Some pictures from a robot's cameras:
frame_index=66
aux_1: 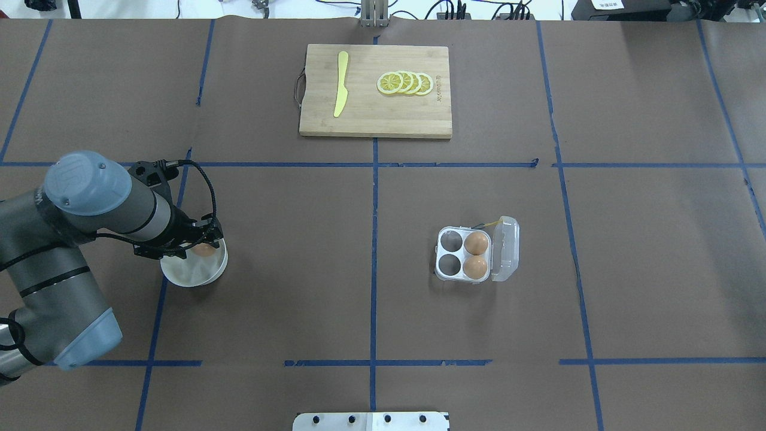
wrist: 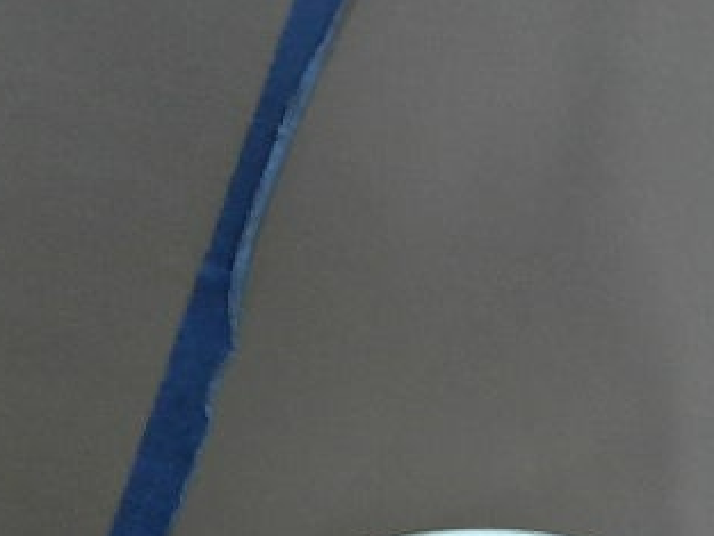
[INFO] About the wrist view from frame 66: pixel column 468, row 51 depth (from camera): 18.1 centimeters
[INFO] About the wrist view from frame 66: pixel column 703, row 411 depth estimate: 17.9 centimeters
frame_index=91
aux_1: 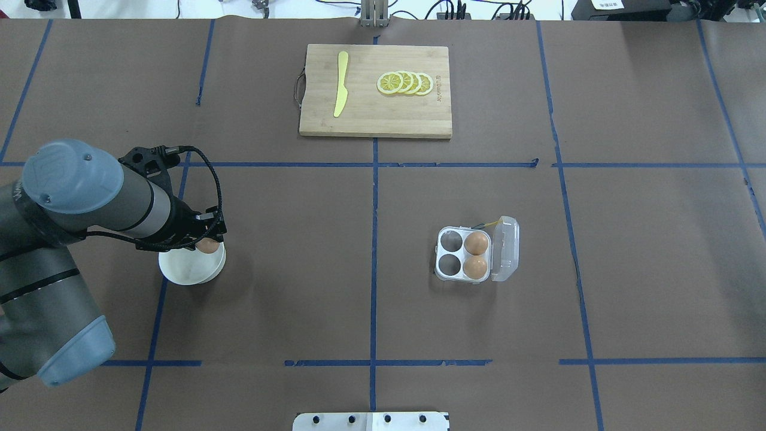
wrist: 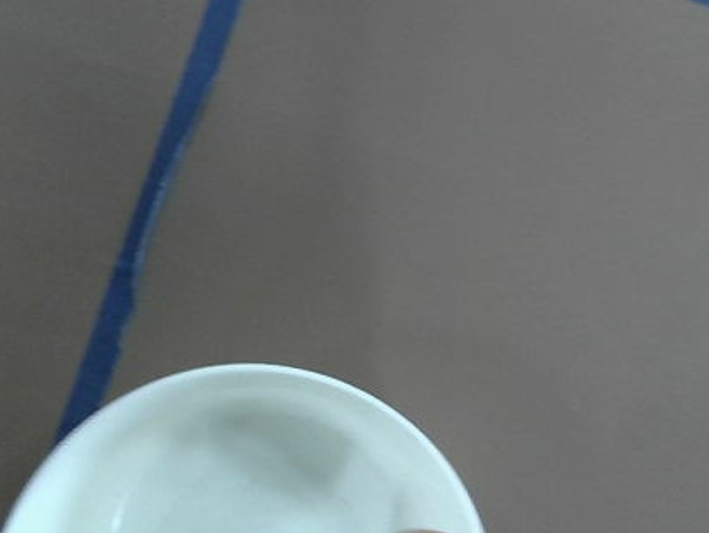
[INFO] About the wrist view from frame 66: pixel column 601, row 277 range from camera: 18.0 centimeters
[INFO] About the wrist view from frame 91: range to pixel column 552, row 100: 24.5 centimeters
